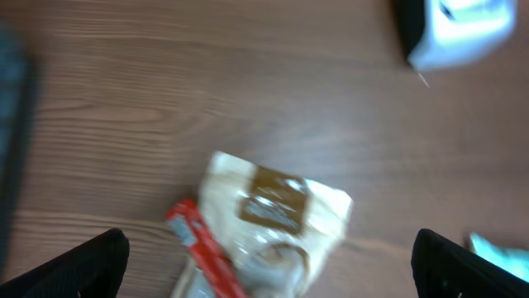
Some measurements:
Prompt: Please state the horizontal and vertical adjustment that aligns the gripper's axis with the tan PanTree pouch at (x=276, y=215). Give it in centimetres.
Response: right 1.1 cm; down 10.7 cm

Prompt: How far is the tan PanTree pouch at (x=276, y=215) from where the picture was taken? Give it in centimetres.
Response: 27.2 cm

